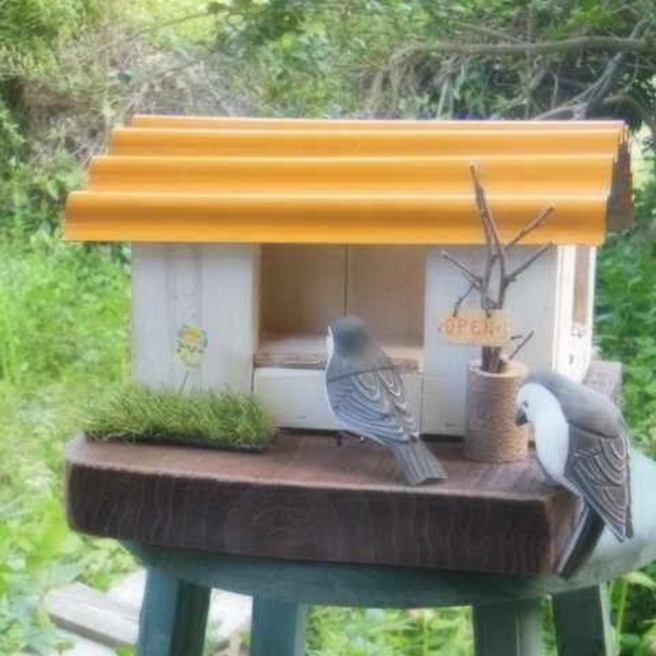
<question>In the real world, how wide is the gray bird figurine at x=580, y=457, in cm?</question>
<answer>5.4 cm.</answer>
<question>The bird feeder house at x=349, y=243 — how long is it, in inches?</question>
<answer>15.6 in.</answer>
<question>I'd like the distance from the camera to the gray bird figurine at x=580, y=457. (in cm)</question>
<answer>116.2 cm.</answer>
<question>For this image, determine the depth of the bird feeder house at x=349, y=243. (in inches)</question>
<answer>53.0 in.</answer>
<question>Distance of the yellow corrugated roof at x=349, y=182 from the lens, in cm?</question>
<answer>129.8 cm.</answer>
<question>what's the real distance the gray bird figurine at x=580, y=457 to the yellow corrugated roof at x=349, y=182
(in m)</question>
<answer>0.268 m.</answer>
